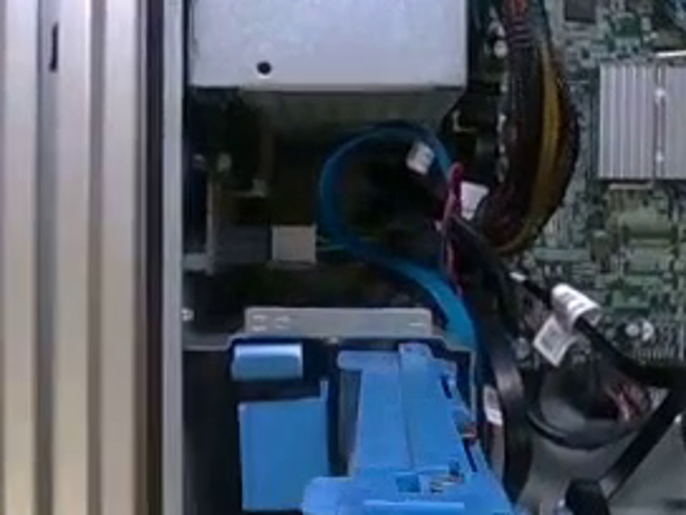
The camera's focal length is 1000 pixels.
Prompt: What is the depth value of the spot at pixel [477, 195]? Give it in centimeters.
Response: Depth: 33 cm.

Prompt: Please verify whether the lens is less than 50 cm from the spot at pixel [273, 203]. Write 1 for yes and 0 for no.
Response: 1

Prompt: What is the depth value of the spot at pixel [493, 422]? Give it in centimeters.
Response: About 27 cm from the camera.

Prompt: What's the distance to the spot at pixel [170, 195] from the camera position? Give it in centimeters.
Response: The depth is 22 cm.

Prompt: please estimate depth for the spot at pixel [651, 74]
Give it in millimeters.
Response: Depth: 359 mm.

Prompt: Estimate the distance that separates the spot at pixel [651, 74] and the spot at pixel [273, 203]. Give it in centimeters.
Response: About 16 cm apart.

